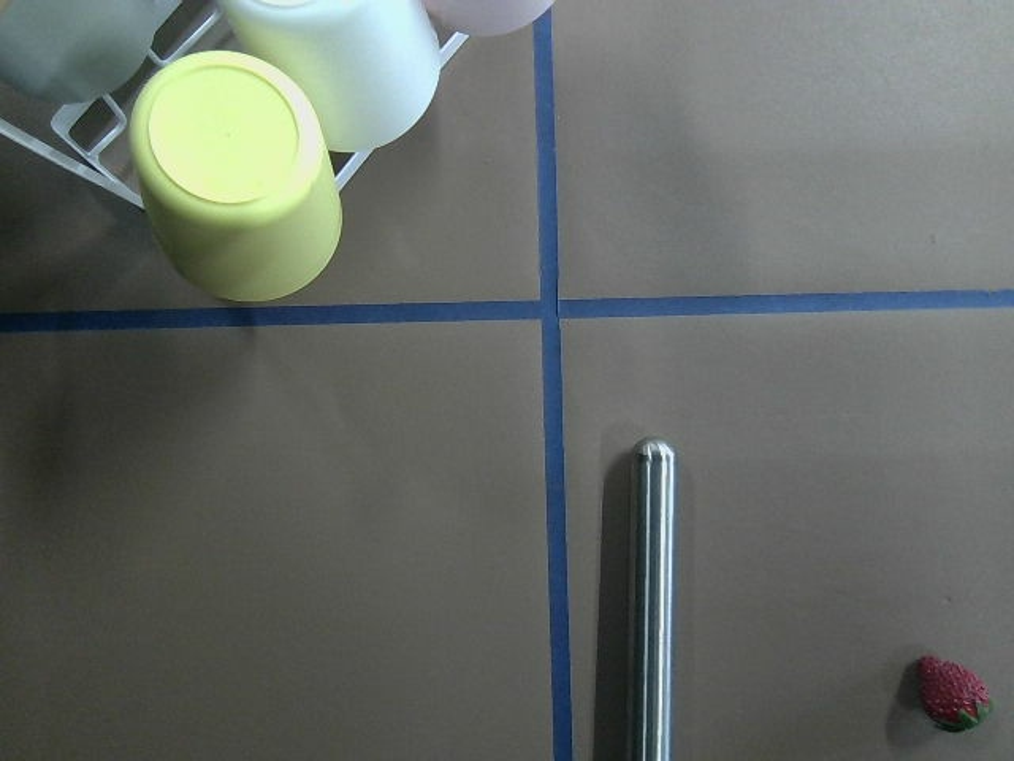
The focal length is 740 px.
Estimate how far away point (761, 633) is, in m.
0.383
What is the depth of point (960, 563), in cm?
38.6
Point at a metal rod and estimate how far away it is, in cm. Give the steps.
Position in the image: (653, 516)
Endpoints: (631, 599), (674, 600)
Apparent size = √((674 - 631)² + (600 - 599)²) = 43 px
Real size ≈ 2.1 cm
Depth = focal length × real size / apparent size = 740 × 2.1 / 43 = 36.1 cm
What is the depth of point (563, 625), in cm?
38.0
